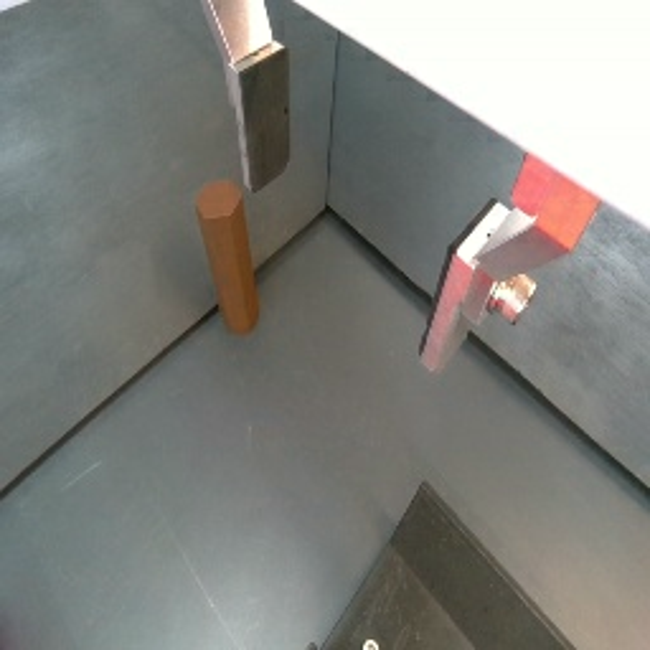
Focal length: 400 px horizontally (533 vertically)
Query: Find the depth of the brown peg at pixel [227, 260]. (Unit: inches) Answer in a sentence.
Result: Seen from the camera, the brown peg at pixel [227, 260] lies at a depth of 11.5 in.
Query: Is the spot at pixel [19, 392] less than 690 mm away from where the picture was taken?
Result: Yes
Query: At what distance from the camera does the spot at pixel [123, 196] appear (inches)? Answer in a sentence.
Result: The camera sees the spot at pixel [123, 196] at a depth of 12.2 in.
